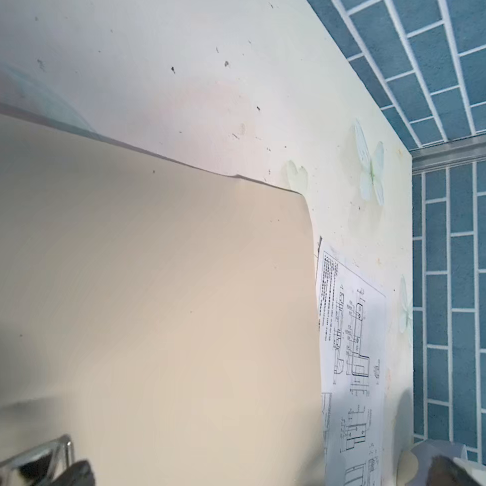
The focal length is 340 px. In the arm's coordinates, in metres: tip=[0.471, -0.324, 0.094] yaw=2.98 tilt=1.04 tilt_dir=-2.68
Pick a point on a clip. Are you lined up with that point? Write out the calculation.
Clip: pixel (19, 470)
Spot straight below the gripper: (105, 417)
Gap right in the image ≈ -0.030 m
Gap up in the image ≈ -0.008 m
Image right, in the arm's axes = (cos(yaw), sin(yaw)) = (cos(2.98), sin(2.98)) = (-0.987, 0.161)
Image up, in the arm's axes = (-sin(yaw), cos(yaw)) = (-0.161, -0.987)
Move = gap right × image right + gap up × image up = -0.030 × (-0.987, 0.161) + (-0.008) × (-0.161, -0.987) = (0.031, 0.003) m
Target = tip + move = (0.471, -0.324) + (0.031, 0.003) = (0.502, -0.321) m
Length of the move = √(0.031² + 0.003²) = 0.031 m
Lined up (within 0.02 m)? 0.031 ≥ 0.02, so no
